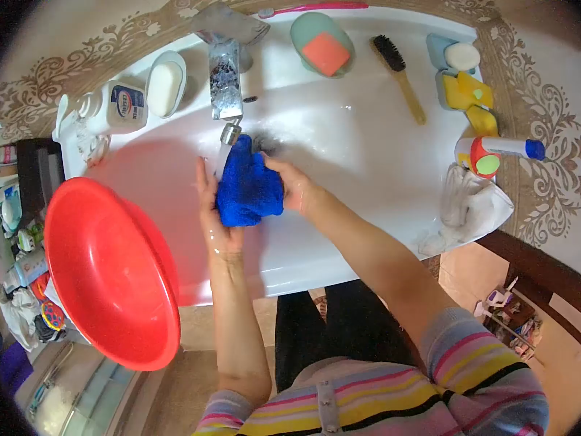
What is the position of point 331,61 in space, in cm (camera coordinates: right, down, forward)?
(5.8, -23.5, 27.2)

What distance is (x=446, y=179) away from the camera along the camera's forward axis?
0.361 m

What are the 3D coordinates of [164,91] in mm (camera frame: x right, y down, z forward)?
(-188, -184, 252)

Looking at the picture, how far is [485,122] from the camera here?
10.37 inches

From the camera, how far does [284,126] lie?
48.5 cm

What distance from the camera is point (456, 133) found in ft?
1.088

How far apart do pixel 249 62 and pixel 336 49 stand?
5.65 inches

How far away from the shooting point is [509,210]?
11.89 inches

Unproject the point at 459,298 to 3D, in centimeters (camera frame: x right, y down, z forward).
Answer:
(154.0, 74.8, 151.9)

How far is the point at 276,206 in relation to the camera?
393 mm

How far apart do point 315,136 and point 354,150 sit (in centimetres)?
9.7

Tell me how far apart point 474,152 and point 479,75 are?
212 millimetres

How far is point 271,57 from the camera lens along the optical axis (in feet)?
1.048

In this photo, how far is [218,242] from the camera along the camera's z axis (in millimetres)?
318

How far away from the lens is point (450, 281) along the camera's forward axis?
142.0 centimetres
